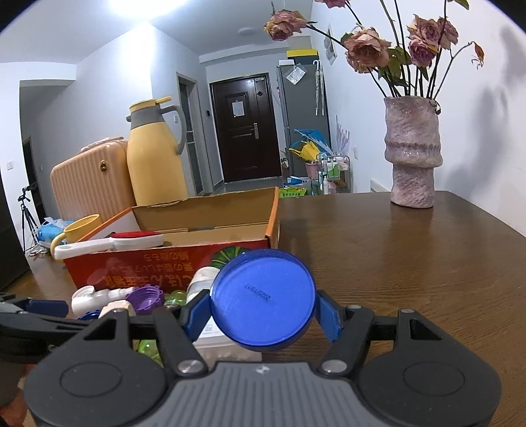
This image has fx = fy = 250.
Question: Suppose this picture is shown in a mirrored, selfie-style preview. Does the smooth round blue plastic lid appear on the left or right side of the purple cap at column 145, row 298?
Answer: Left.

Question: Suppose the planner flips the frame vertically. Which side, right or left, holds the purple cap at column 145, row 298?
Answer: Left.

